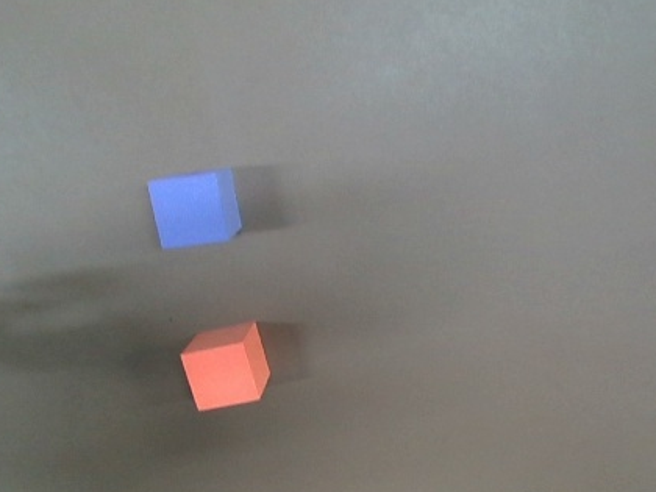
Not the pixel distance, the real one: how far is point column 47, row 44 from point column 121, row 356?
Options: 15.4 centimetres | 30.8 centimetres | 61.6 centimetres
30.8 centimetres
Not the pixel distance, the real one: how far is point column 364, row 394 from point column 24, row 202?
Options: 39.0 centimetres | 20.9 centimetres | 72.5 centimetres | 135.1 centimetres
39.0 centimetres
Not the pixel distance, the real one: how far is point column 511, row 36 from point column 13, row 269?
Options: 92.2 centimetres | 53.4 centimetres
53.4 centimetres
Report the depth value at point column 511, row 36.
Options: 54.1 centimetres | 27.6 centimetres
54.1 centimetres
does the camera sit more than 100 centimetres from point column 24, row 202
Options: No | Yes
No
